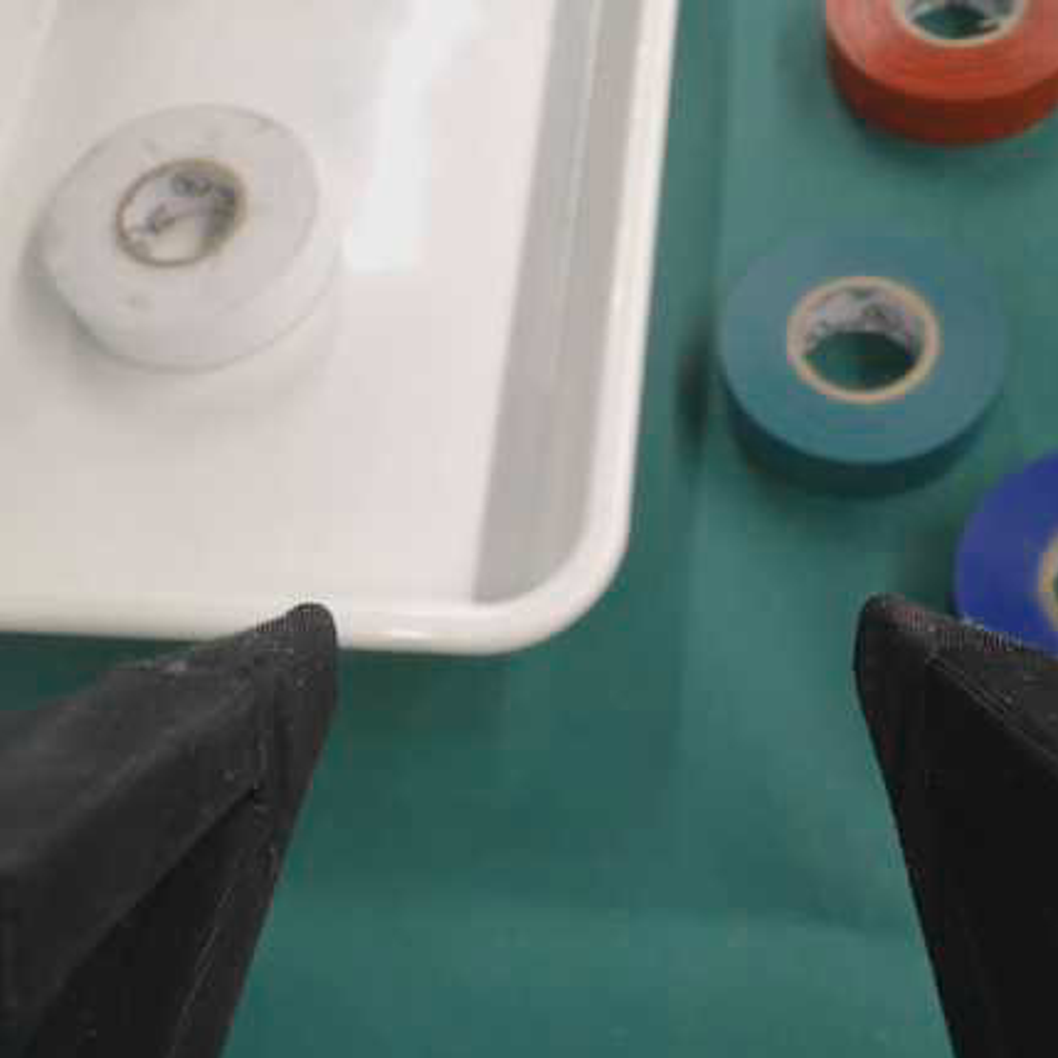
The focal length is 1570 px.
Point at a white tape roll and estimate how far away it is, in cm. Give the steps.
Location: (191, 233)
Edge pixels: (77, 314), (311, 158)
Apparent size = sqrt((311 - 77)^2 + (314 - 158)^2) = 281 px
Actual size ≈ 7.4 cm
Distance from the camera = focal length * actual size / apparent size = 1570 * 7.4 / 281 = 41.3 cm
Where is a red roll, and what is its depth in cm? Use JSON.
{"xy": [980, 87], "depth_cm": 41.7}
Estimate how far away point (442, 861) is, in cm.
35.7
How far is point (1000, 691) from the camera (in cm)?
12.8
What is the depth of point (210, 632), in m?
0.34
